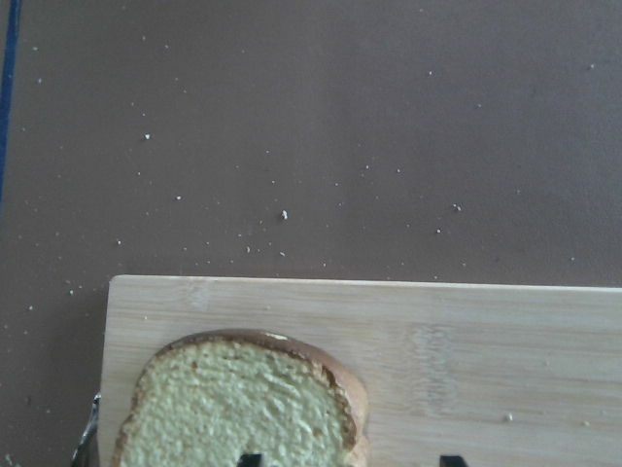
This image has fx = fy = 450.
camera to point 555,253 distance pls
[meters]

It's about 0.199 meters away.

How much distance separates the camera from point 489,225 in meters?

Depth: 0.208 meters.

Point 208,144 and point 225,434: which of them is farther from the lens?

It's point 208,144.

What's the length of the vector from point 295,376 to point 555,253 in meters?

The distance is about 0.126 meters.

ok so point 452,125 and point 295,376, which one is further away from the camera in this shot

It would be point 452,125.

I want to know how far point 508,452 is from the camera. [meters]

Maybe 0.182 meters.

